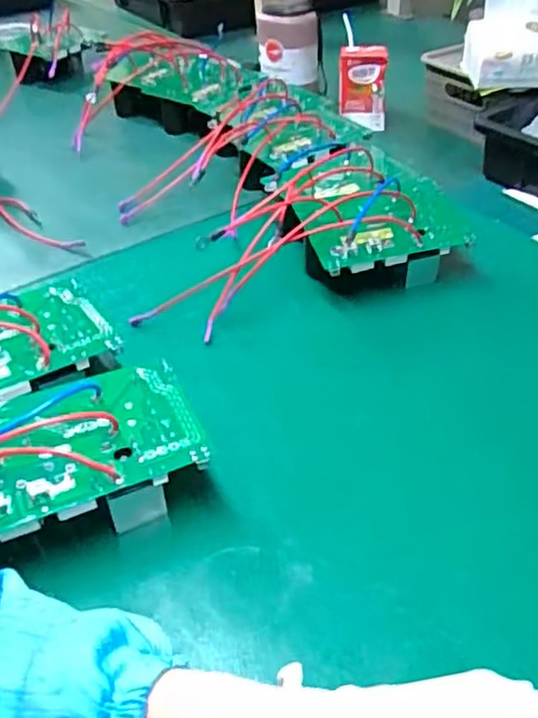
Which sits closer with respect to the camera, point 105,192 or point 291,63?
point 105,192

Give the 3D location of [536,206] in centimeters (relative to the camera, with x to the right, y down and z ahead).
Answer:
(33.4, -19.1, 81.3)

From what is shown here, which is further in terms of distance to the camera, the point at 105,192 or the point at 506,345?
the point at 105,192

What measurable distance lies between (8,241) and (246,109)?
0.363 metres

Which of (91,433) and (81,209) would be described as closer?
(91,433)

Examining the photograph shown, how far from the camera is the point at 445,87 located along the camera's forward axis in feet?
3.192

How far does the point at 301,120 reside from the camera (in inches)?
33.84

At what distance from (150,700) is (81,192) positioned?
30.11 inches

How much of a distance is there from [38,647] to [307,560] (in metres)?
0.368

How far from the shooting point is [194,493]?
0.493m

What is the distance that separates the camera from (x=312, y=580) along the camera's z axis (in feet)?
2.016

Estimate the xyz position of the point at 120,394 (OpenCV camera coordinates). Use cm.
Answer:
(-10.2, 2.5, 49.1)

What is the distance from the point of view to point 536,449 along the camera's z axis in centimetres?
62.3

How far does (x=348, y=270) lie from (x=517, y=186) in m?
0.344

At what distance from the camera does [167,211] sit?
2.712 ft

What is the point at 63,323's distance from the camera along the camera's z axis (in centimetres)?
56.8

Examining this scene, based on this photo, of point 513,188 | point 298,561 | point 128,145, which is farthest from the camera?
point 128,145

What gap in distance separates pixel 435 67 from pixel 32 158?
598 millimetres

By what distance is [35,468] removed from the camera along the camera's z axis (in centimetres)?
44.7

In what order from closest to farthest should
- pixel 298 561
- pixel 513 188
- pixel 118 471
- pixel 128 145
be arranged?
pixel 118 471
pixel 298 561
pixel 513 188
pixel 128 145

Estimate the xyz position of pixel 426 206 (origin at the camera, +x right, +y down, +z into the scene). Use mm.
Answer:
(163, -158, 687)

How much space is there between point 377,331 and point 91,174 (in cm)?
50.9

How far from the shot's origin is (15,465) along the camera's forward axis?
44.7 cm
